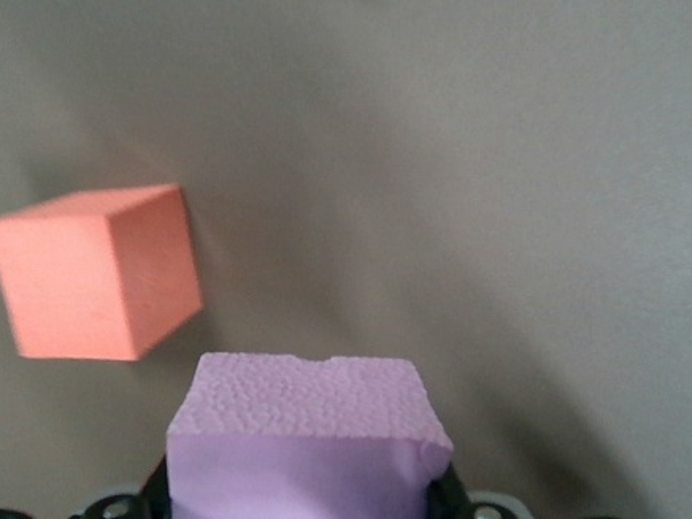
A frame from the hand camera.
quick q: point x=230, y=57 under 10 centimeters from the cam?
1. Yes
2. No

2.

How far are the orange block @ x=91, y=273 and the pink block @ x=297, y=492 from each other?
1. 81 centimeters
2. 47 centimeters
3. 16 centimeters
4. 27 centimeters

3.

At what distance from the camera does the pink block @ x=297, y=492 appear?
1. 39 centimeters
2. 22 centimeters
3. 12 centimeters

3.

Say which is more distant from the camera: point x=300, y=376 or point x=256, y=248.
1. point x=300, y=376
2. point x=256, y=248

2.

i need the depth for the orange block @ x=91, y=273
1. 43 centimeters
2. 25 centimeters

2.

